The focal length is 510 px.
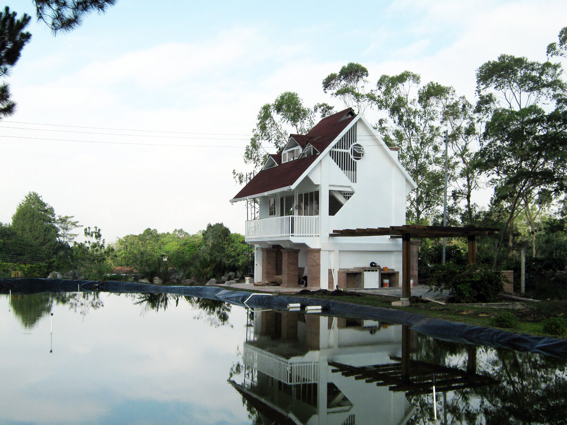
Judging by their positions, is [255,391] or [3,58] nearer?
[255,391]

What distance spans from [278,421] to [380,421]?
1437 mm

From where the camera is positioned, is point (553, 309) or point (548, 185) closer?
point (553, 309)

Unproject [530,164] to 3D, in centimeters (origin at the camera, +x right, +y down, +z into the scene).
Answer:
(1152, -226, 2362)

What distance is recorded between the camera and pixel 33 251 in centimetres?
5206

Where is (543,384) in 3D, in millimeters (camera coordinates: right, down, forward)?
(4464, 2948, 8703)

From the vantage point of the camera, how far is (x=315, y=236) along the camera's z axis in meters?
24.1

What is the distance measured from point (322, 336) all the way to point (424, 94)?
2497 cm

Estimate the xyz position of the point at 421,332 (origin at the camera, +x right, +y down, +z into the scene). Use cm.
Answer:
(374, 325, 1377)

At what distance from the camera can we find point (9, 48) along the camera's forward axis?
1302 cm

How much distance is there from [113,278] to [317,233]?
15.5 meters

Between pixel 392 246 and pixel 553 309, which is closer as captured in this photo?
pixel 553 309

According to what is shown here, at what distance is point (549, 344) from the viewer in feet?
35.1

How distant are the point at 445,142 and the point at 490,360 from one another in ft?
66.2

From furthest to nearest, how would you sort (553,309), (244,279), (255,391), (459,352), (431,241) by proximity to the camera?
(431,241) > (244,279) > (553,309) > (459,352) > (255,391)

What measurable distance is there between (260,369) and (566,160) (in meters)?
18.8

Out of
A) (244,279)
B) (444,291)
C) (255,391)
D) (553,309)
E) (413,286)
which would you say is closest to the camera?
(255,391)

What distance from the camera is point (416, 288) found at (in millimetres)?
24078

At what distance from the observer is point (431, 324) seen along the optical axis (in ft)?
44.9

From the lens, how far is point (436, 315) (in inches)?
572

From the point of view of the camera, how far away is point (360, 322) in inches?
645

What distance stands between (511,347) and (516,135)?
13.7 meters

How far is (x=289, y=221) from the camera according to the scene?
24125 millimetres
